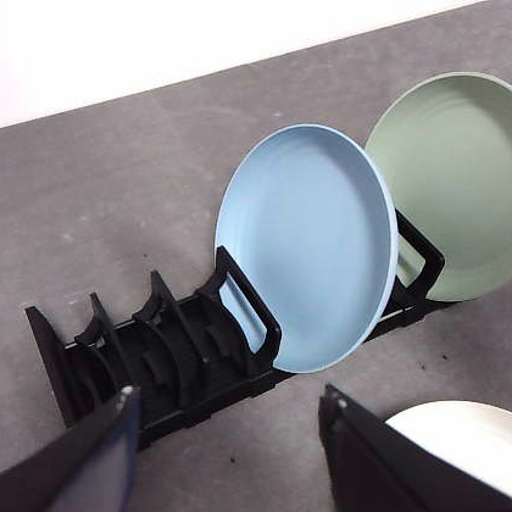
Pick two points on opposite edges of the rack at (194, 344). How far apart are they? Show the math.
True size: about 17.5 cm
Opposite edges: (52, 389), (271, 313)
Size in pixels = sqrt((271 - 52)^2 + (389 - 313)^2) = 232 px
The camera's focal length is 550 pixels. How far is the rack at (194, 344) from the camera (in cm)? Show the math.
Distance = focal length * true size / size in pixels = 550 * 17.5 / 232 = 41.5 cm
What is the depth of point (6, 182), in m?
0.660
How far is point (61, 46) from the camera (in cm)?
69.3
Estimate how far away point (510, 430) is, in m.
0.446
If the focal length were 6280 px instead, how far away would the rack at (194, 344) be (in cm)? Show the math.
Distance = focal length * true size / size in pixels = 6280 * 17.5 / 232 = 473.7 cm
